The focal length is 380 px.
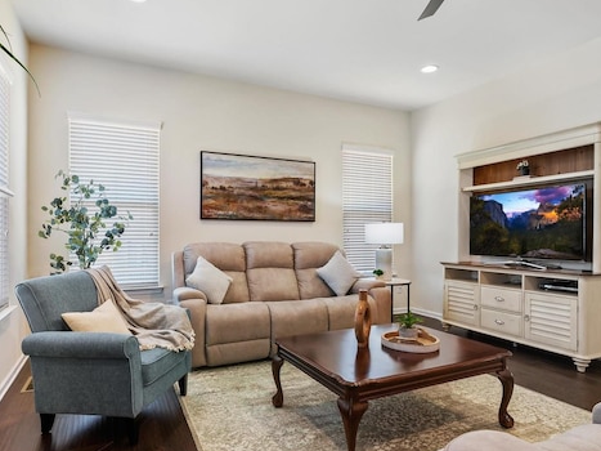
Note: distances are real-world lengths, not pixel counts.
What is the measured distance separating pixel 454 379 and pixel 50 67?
4.31 meters

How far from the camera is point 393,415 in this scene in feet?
7.79

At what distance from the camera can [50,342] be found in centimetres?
187

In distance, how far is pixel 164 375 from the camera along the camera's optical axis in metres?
2.22

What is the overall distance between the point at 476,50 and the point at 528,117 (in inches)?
38.3

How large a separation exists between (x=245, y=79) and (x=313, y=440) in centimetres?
383

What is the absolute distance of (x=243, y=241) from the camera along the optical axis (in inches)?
179

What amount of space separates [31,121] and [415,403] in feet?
13.6

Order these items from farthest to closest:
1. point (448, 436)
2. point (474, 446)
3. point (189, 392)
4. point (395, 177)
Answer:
point (395, 177) > point (189, 392) > point (448, 436) > point (474, 446)

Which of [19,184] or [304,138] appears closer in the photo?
[19,184]

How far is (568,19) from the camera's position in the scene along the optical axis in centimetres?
344

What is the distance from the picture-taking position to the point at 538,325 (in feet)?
12.0

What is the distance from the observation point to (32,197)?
357cm

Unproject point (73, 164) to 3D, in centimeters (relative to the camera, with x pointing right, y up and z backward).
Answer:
(-228, 61, -375)

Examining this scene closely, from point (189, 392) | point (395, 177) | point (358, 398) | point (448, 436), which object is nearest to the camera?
point (358, 398)

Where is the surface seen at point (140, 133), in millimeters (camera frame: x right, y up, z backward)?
(-1716, 982, -4041)

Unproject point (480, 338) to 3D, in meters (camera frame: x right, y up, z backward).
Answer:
(1.99, -1.26, -4.34)

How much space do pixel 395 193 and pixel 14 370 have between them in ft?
15.9

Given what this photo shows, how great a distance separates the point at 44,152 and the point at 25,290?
7.29ft

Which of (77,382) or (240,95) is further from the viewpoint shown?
(240,95)

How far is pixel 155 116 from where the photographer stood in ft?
13.4

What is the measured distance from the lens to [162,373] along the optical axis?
2193 mm

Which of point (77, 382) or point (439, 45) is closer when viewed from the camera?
point (77, 382)
